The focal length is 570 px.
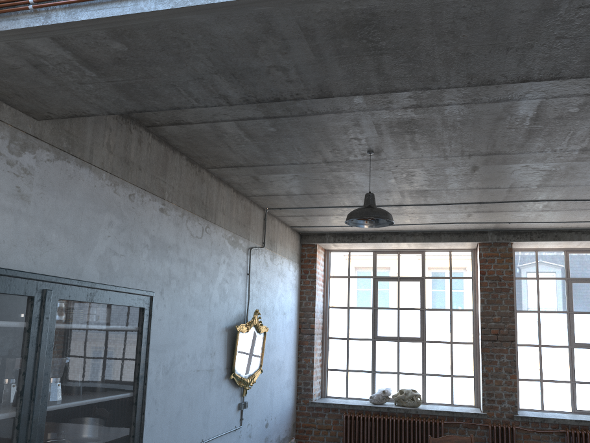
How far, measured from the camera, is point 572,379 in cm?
995

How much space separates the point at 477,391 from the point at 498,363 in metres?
0.95

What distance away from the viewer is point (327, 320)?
11.2 m

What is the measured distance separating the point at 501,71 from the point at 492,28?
1.51 ft

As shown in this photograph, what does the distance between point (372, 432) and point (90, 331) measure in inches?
285

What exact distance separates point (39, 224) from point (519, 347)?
29.0 feet

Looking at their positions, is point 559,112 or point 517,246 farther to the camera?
point 517,246

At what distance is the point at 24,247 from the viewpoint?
12.7ft

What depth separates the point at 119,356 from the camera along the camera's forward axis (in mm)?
3939

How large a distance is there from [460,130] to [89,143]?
322 centimetres

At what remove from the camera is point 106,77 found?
3.30 m

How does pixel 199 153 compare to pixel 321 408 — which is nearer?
pixel 199 153

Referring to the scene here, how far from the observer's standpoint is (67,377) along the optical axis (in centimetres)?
340

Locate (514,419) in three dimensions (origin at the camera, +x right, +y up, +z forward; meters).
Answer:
(3.57, -3.23, 9.31)

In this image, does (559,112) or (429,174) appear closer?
(559,112)

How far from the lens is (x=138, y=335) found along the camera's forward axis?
4182mm

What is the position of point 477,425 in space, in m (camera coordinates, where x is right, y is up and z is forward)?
(3.00, -3.35, 9.41)

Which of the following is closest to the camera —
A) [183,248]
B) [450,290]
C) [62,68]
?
[62,68]

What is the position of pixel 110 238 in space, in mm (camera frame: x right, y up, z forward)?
(-1558, -143, 4852)

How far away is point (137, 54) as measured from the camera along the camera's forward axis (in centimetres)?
302

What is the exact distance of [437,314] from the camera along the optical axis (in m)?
10.8

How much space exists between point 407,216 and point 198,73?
6303mm

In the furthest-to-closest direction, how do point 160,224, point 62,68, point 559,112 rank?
point 160,224 → point 559,112 → point 62,68
